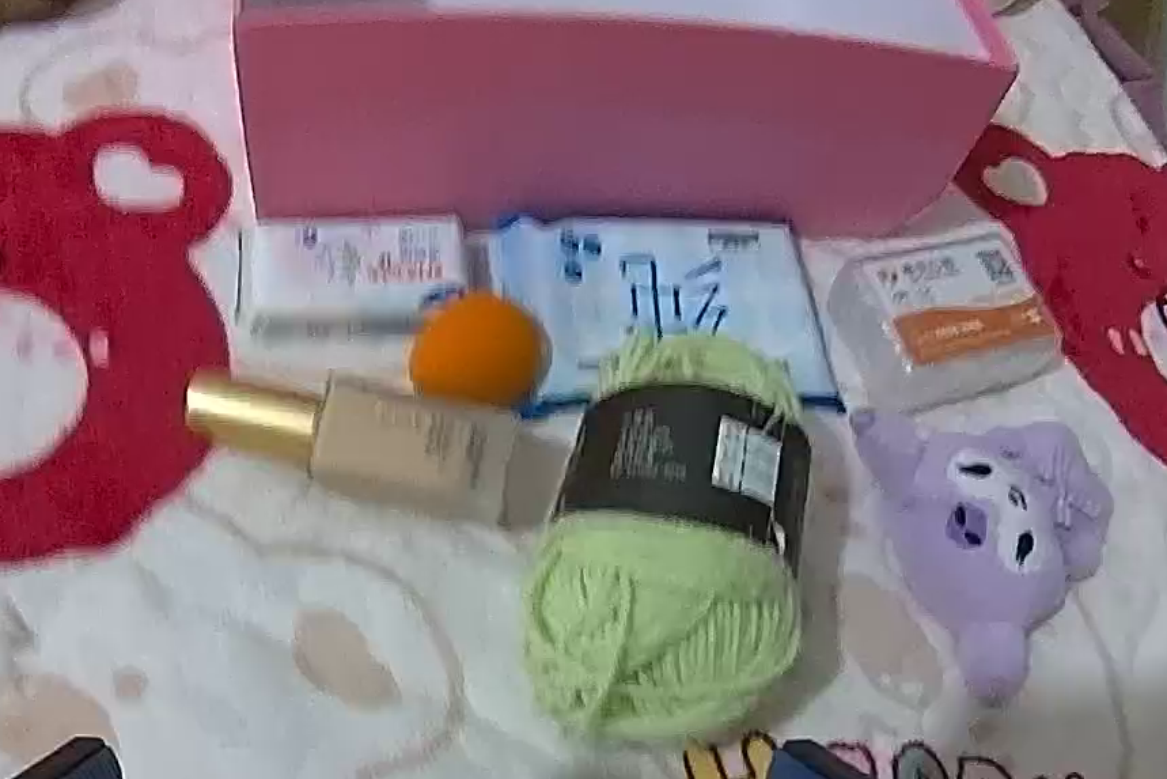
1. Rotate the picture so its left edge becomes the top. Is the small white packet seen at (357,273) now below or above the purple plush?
above
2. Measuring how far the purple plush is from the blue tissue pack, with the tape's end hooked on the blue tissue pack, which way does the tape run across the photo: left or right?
right
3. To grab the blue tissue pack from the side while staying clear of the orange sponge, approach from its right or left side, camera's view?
right
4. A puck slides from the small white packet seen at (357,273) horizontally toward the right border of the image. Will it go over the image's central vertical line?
yes
